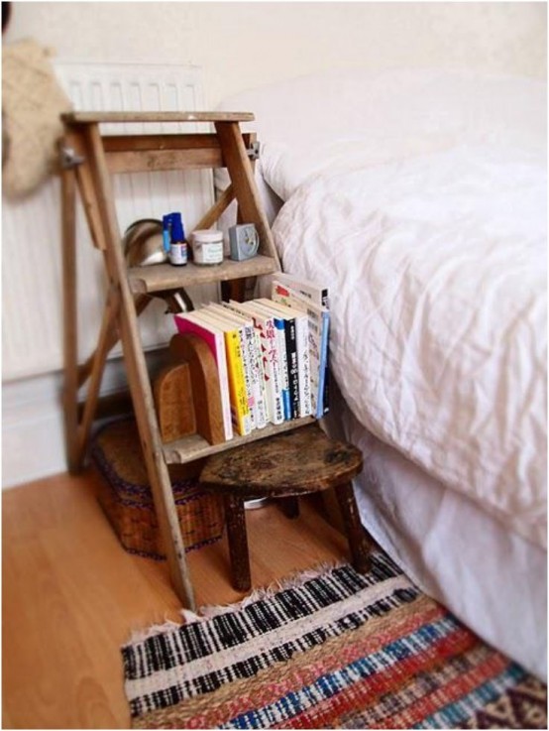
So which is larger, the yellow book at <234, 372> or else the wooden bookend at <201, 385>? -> yellow book
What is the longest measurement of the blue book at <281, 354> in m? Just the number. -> 0.18
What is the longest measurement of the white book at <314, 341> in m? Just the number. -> 0.20
